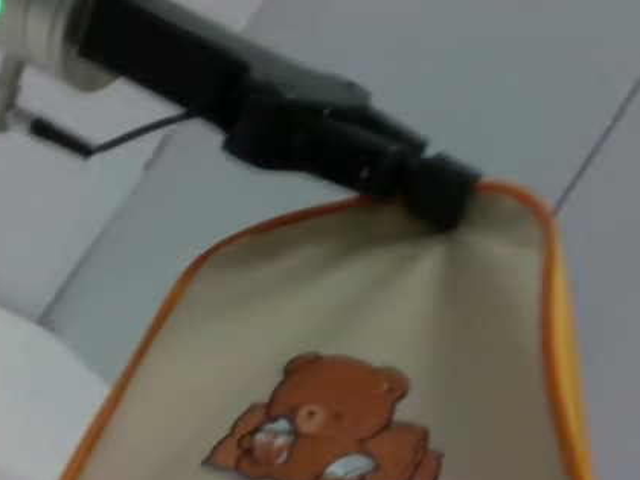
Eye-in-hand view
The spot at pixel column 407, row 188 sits 293 mm from the camera.
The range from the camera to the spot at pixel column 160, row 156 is 932 mm.
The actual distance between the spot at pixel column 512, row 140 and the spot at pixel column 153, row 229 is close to 359 mm.
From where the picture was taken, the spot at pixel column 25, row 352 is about 749 mm away.
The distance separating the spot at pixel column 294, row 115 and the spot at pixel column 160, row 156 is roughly 682 mm.
